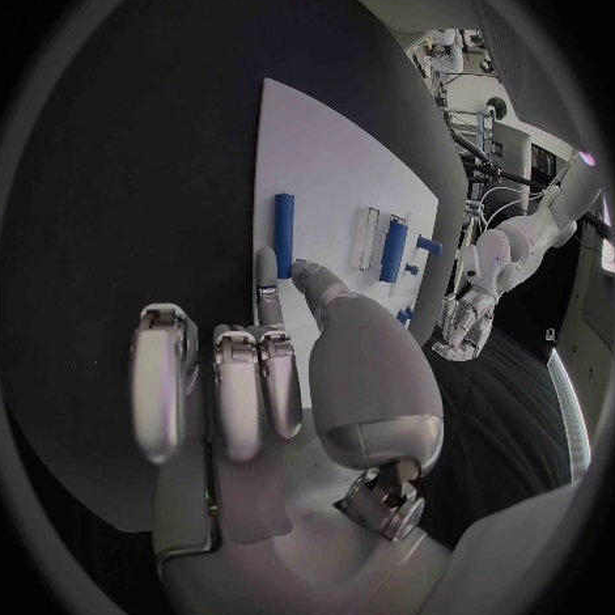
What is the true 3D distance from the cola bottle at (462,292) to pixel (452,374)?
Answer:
Cola bottle not found
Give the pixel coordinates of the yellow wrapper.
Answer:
Not in this picture
Nearer to camera: pixel (380,228), or pixel (373,285)?
Answer:
Pixel (380,228)
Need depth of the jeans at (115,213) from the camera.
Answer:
Not in view
